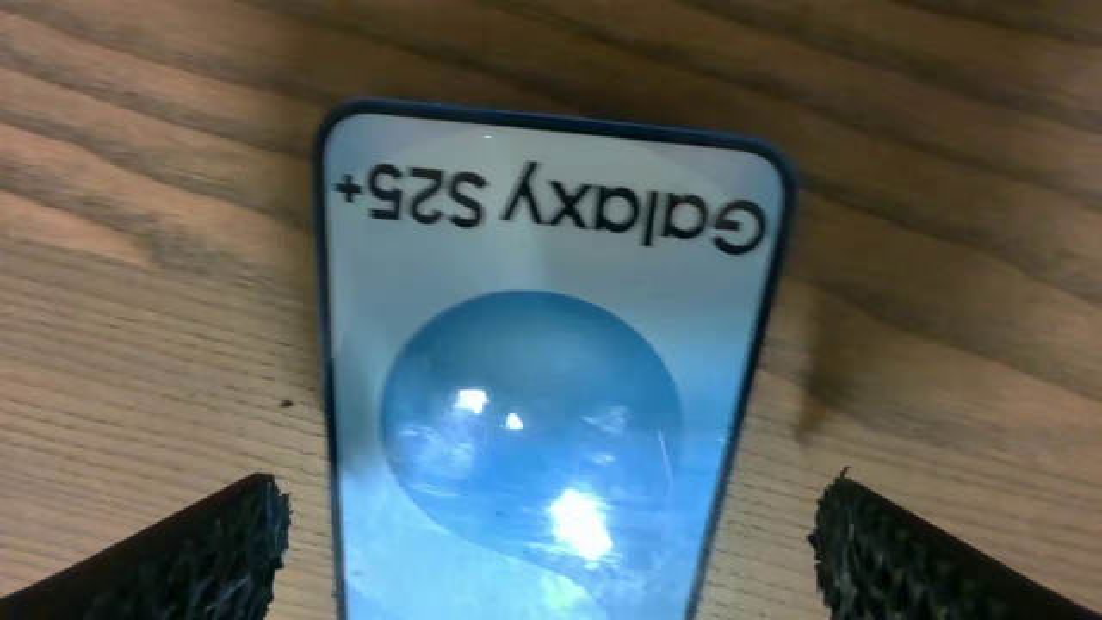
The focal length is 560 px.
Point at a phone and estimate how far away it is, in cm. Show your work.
Location: (553, 247)
Opposite edges: (324, 359), (755, 359)
Size in pixels = 755 - 324 = 431 px
Real size: about 7.5 cm
Distance = focal length * real size / size in pixels = 560 * 7.5 / 431 = 9.7 cm
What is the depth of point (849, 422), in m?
0.11
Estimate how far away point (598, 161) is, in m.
0.09
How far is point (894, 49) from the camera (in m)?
0.09
